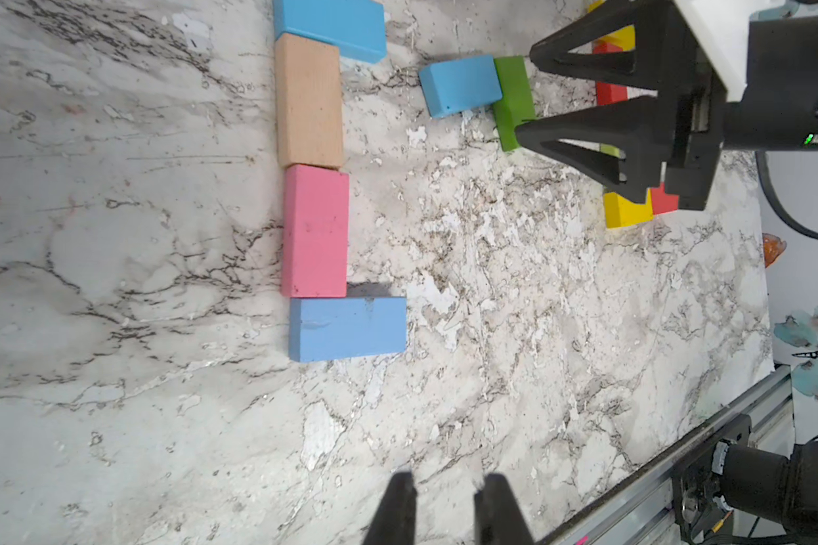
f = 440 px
### Grasp planning: width of the tan block at (308, 72) in m?
roughly 0.032 m

### Grasp planning: width of the pink block at (317, 190) in m?
roughly 0.031 m

### Please compute the straight-line distance between the tan block at (308, 72) and the pink block at (317, 190). (Unit: m)
roughly 0.056 m

### I'm trying to tell which is farther from the camera, the green block at (514, 108) or the blue block at (317, 12).
the green block

### Looking at this picture, how long is the tan block at (308, 72) in m?
roughly 0.060 m

